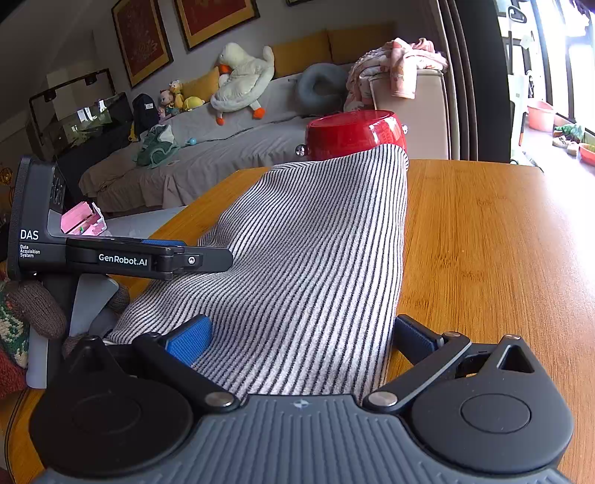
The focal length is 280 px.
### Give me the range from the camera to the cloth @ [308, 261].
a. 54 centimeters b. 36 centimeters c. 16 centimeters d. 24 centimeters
c

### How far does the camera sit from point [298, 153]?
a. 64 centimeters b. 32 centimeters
a

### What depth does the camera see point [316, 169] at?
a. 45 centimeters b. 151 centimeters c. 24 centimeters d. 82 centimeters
c

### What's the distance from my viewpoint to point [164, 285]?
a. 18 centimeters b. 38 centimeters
a

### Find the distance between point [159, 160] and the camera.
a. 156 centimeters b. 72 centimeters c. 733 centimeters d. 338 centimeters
a

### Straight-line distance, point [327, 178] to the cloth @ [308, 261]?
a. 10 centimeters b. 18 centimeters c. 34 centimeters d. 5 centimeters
a

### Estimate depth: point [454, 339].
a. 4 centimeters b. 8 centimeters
b

